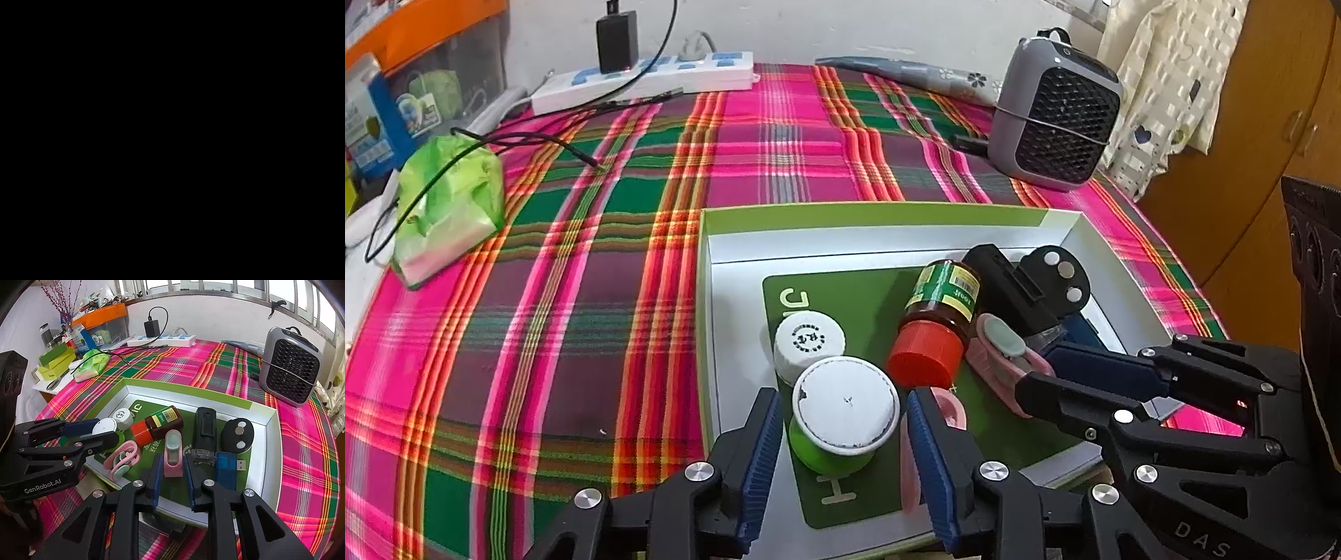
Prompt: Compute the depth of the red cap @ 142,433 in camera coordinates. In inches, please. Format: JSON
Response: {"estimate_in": 5.5}

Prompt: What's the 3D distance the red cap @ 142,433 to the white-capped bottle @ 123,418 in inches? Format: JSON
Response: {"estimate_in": 1.8}

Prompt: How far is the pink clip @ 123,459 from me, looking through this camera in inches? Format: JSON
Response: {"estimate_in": 5.5}

